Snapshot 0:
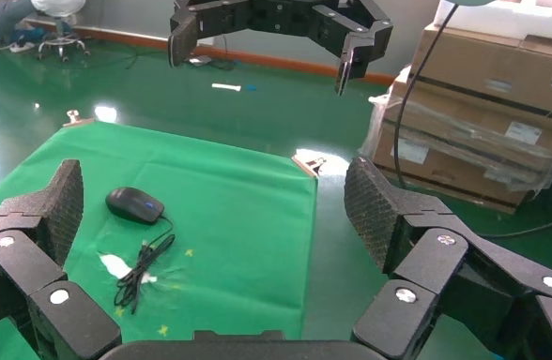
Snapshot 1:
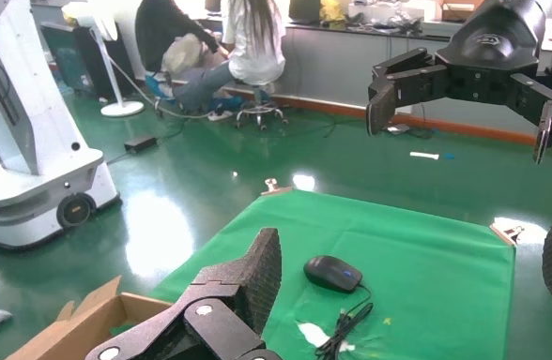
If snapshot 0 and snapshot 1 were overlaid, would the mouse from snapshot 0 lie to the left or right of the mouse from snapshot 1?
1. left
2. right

1

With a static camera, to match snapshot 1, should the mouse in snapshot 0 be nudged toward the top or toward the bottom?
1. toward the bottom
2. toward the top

1

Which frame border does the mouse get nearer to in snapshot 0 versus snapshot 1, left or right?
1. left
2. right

1

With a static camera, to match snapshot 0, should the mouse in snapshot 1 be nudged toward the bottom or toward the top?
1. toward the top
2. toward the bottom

1

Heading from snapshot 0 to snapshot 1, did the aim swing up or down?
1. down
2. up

2

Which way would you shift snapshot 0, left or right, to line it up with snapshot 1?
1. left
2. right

2

